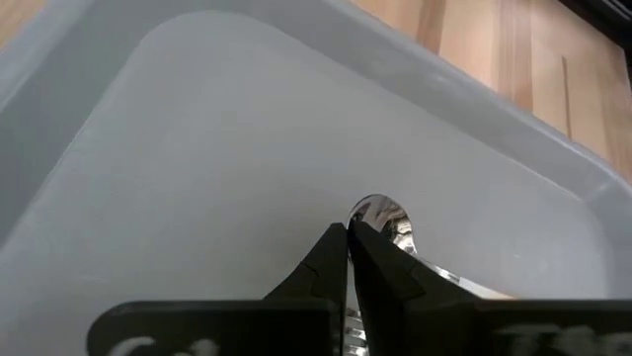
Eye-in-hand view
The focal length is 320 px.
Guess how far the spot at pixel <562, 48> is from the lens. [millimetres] 288 mm
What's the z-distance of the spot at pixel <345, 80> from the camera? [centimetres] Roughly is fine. 18 cm
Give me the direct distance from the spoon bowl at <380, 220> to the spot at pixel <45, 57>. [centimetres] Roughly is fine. 14 cm
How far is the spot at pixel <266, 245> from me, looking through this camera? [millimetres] 134 mm
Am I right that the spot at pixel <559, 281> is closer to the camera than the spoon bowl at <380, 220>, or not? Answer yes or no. no
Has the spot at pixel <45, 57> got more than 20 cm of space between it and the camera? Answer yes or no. no
